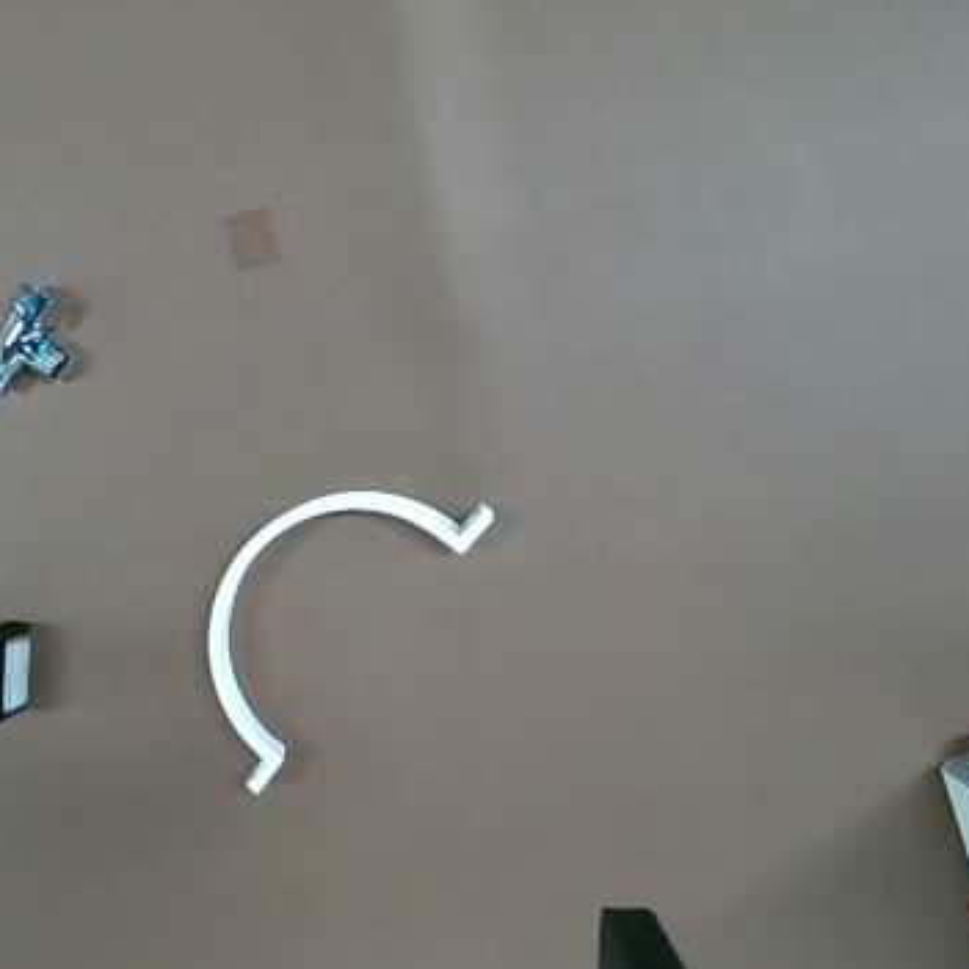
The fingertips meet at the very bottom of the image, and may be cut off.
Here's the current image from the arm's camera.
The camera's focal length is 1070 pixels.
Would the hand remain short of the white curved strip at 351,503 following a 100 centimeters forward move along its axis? no
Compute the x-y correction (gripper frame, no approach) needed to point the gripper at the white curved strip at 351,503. right: 0.7 centimeters, up: 4.0 centimeters
